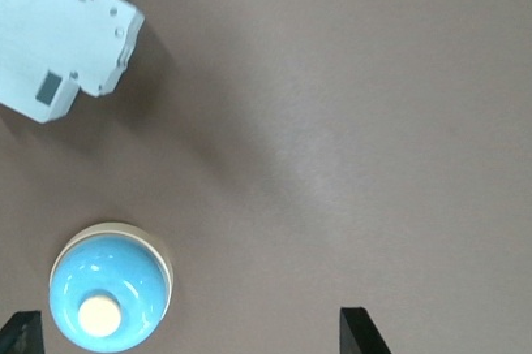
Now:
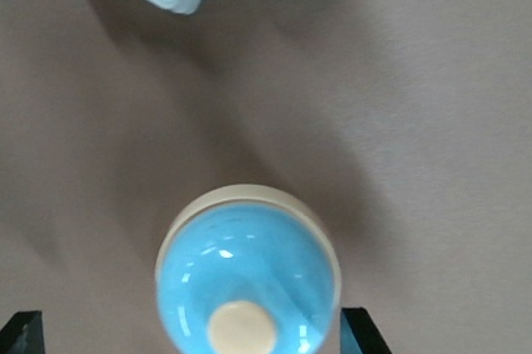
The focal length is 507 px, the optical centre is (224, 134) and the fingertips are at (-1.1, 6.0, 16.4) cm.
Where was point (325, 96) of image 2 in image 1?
[157, 165]
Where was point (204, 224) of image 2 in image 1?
[79, 250]
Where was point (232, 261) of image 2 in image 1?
[95, 272]
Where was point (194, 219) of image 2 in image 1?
[74, 247]
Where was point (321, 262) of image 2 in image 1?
[156, 270]
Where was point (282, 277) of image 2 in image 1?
[130, 281]
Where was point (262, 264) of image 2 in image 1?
[117, 274]
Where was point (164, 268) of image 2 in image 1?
[53, 280]
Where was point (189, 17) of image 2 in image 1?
[63, 118]
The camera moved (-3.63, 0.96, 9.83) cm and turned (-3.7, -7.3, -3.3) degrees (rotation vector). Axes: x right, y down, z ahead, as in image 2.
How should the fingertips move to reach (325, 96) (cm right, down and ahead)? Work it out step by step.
Match in image 1: (157, 165)
Lens distortion: small
Corrected for the turn = (157, 165) rotated by (3.7, 7.3, 3.3) degrees = (221, 130)
Parallax in x = 221 - 325 = -104 px
Pixels from centre = 221 - 224 = -3 px
Depth = (focal length · move right - pixels from centre · move ahead) / parallax = (507 · (-3.63) - (-3) · 9.83) / (-104) = (-1840.41 - (-29.49)) / (-104) = -1810.92 / (-104) = 17.4 cm
Right of the camera = (x - centre x) · depth / focal length = (325 - 224) · 17.4 / 507 = 3.5 cm
Down from the camera = (y - centre y) · depth / focal length = (96 - 134) · 17.4 / 507 = -1.3 cm
Offset = (right, down, depth) - fingertips = (3.5, -1.3, 17.4) - (-1.1, 6.0, 16.4) = (4.6, -7.3, 1.0) cm
Between the fingers? no
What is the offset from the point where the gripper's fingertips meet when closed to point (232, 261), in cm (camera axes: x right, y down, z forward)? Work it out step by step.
Match in image 1: (95, 272)
Lens distortion: small
Corrected for the turn = (95, 272) rotated by (3.7, 7.3, 3.3) degrees = (157, 229)
Parallax in x = 157 - 232 = -75 px
Pixels from centre = 157 - 224 = -67 px
Depth = (focal length · move right - pixels from centre · move ahead) / parallax = (507 · (-3.63) - (-67) · 9.83) / (-75) = (-1840.41 - (-658.61)) / (-75) = -1181.8 / (-75) = 15.8 cm
Right of the camera = (x - centre x) · depth / focal length = (232 - 224) · 15.8 / 507 = 0.2 cm
Down from the camera = (y - centre y) · depth / focal length = (261 - 134) · 15.8 / 507 = 4.0 cm
Offset = (right, down, depth) - fingertips = (0.2, 4.0, 15.8) - (-1.1, 6.0, 16.4) = (1.3, -2.0, -0.6) cm
Between the fingers? no
